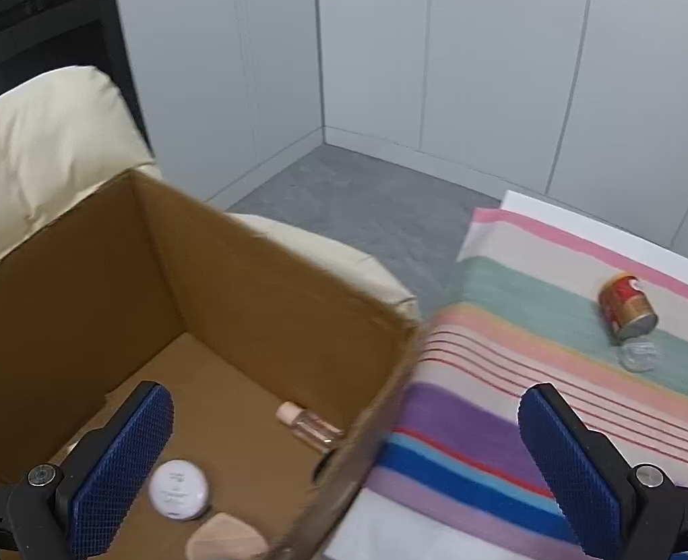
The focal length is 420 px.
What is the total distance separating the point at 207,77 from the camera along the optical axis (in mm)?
1029

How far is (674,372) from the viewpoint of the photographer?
35.0 centimetres

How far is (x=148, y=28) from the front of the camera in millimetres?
796

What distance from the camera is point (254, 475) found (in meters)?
0.34

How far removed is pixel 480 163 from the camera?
1.30 meters

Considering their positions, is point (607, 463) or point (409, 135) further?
point (409, 135)

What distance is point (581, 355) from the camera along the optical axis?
0.38m

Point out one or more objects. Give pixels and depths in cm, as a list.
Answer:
- open cardboard box (279, 276): 26.5 cm
- peach cap (309, 426): 36.9 cm
- round white jar (177, 489): 31.2 cm
- beige sponge (227, 538): 28.4 cm
- striped cloth (483, 420): 34.0 cm

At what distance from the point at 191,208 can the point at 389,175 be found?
1.25 metres

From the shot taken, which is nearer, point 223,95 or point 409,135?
point 223,95

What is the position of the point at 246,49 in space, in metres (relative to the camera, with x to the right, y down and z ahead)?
(-0.298, -0.697, 1.094)

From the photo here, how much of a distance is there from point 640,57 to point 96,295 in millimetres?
1254

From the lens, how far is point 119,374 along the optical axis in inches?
15.24

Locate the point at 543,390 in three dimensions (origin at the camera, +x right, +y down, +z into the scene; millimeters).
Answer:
(52, 29, 97)

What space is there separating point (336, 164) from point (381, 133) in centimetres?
20.7

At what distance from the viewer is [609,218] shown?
112.4cm

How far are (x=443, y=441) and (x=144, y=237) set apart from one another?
32.1 cm

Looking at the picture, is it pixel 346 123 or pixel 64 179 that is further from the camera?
pixel 346 123
